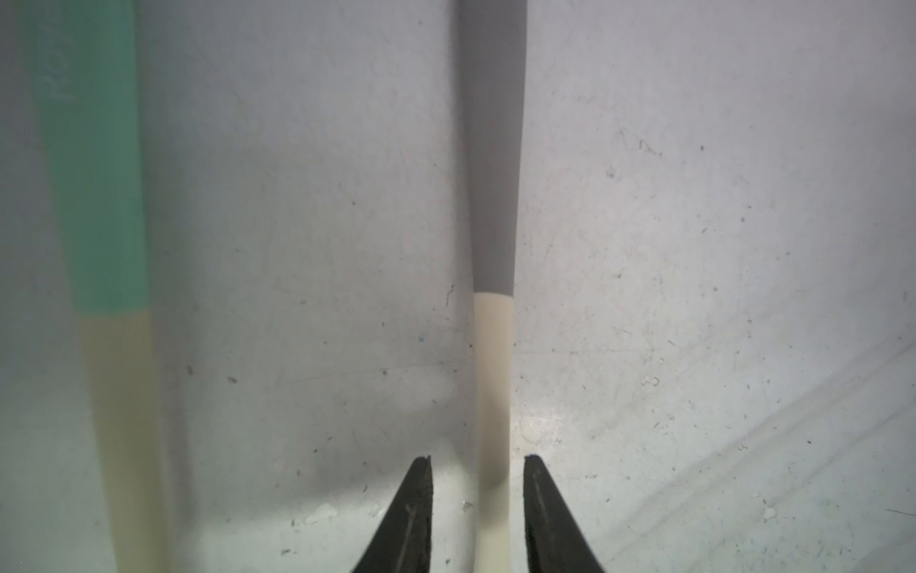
- My fingers vs the mint-handled spatula at (93, 198): how far apart, left to right? (Unit: centimeters)
- left by 8.4 cm
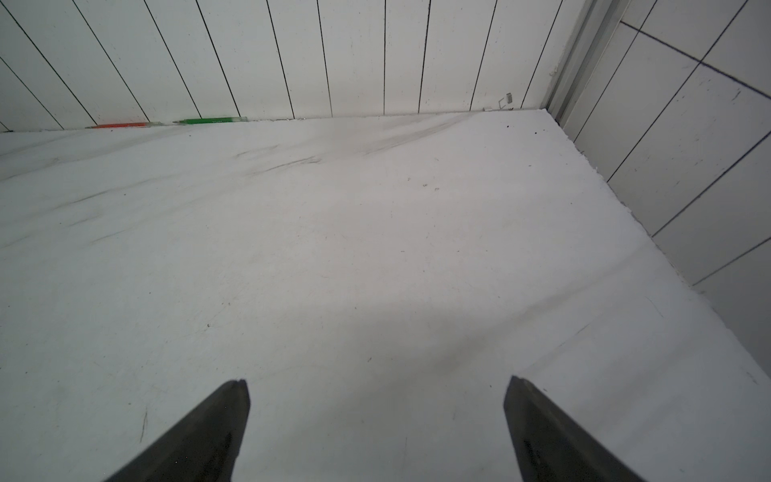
- My fingers vs the green pen at (211, 121): how far apart, left to right? (Unit: centimeters)
- left by 23.9 cm
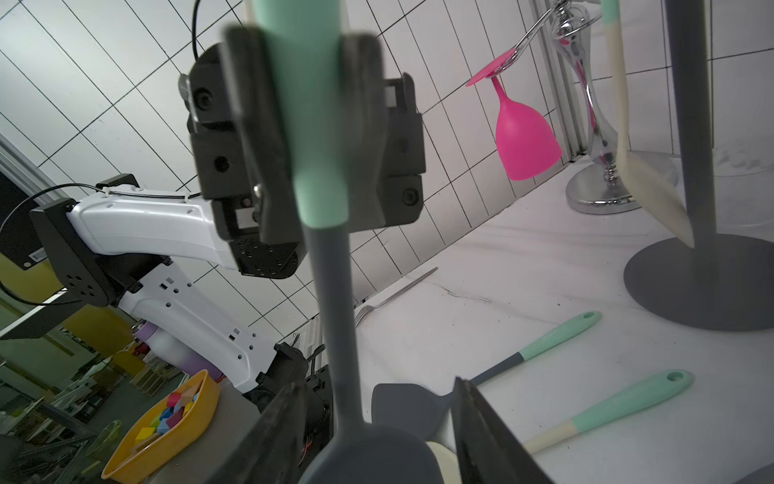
- My fingers vs the cream spatula at (624, 125): how far apart, left to right? (Unit: centimeters)
- right by 23.0 cm
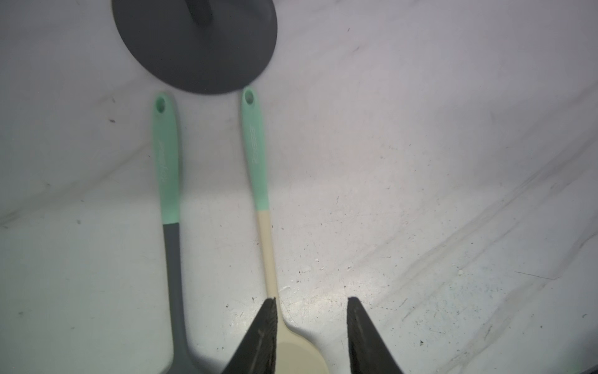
- My fingers vs the grey spatula at (171, 253): how far apart, left to right? (Unit: centimeters)
- left by 11.9 cm
